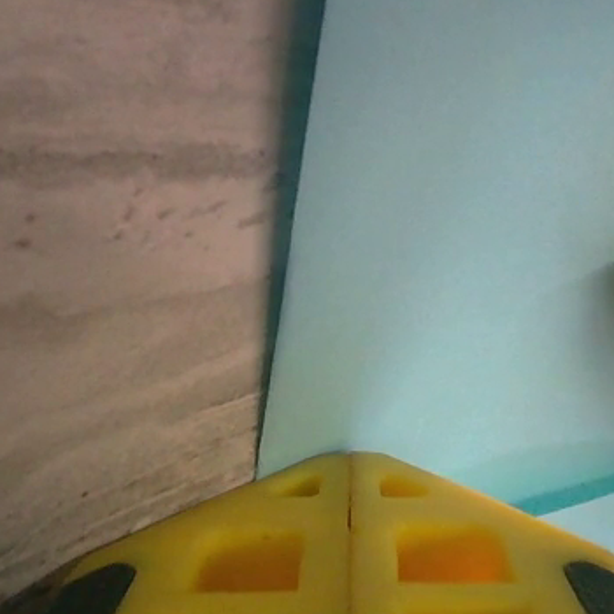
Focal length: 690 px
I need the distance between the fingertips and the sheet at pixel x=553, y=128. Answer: 56 mm.
